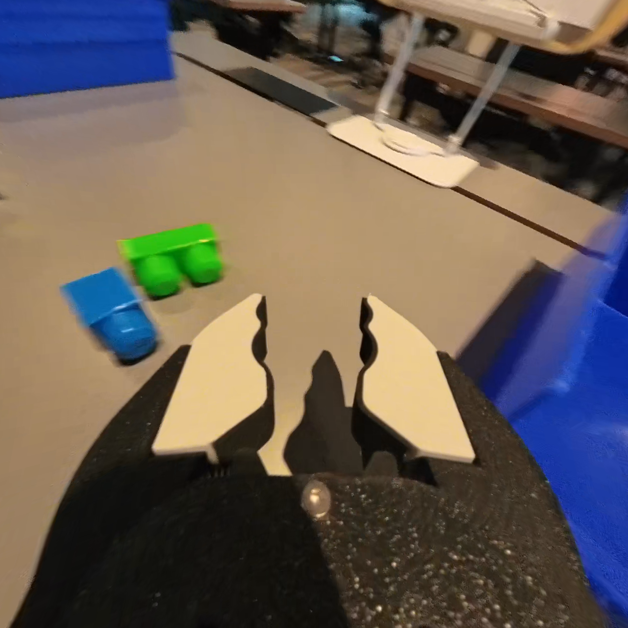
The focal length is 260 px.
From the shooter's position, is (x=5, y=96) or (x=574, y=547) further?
(x=5, y=96)

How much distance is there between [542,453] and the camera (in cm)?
17.5

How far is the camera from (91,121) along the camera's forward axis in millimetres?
347

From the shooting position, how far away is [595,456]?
0.588ft

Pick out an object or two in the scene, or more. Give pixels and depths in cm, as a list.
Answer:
- green block [173, 258]: 20.2 cm
- blue block [112, 312]: 15.8 cm
- blue bin [560, 374]: 9.1 cm

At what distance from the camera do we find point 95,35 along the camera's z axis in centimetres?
37.1

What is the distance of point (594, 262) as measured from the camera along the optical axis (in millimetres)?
163

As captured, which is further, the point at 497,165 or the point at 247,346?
the point at 497,165

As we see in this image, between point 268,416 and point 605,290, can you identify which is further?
point 605,290

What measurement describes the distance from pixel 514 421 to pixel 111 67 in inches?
25.53

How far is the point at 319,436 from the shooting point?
16.4cm

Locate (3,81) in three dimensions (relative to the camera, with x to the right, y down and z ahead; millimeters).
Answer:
(-399, -299, 338)

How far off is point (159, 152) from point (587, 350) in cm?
50.1

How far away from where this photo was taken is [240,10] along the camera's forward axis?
1898mm

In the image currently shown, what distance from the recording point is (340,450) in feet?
0.53

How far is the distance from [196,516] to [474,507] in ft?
0.17

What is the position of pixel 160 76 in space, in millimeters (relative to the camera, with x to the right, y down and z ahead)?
(-267, -413, 458)

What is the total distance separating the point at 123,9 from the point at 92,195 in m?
0.34
